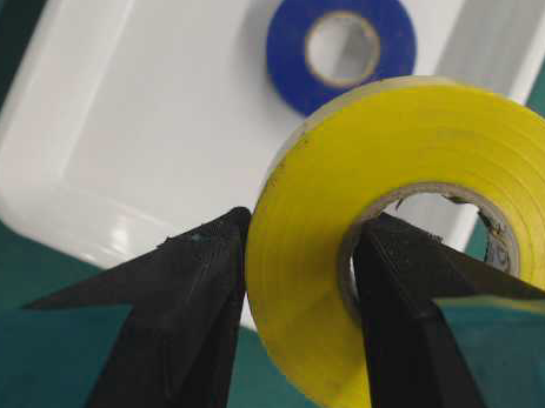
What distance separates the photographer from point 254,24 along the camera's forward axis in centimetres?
39.3

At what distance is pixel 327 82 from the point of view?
1.225ft

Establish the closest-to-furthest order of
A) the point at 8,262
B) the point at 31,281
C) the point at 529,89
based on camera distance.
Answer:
the point at 31,281, the point at 529,89, the point at 8,262

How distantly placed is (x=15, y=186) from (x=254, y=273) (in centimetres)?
24.5

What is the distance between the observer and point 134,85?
1.291 ft

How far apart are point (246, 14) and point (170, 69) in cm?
4.9

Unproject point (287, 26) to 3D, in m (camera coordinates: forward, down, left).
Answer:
(0.371, -0.088, -0.008)

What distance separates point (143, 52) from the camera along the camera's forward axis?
393mm

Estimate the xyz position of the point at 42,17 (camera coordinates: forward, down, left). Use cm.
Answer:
(35.1, -8.7, 10.7)

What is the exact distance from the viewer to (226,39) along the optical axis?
39.3cm

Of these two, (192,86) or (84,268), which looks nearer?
(84,268)

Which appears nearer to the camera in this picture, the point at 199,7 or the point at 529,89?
the point at 529,89

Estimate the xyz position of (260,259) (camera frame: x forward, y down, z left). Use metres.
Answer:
(0.135, 0.010, 0.002)

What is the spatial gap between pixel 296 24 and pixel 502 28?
10.8 centimetres

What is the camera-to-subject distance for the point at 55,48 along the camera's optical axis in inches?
14.03

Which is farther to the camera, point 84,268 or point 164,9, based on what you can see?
point 164,9

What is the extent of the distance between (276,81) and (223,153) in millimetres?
49

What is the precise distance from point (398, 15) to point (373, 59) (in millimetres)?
25

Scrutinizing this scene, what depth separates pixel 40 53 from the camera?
0.35m

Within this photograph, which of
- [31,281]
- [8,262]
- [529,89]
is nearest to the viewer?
[31,281]

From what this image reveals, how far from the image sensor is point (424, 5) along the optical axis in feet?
1.29

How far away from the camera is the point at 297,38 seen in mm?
371

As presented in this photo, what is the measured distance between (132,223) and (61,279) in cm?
27.3
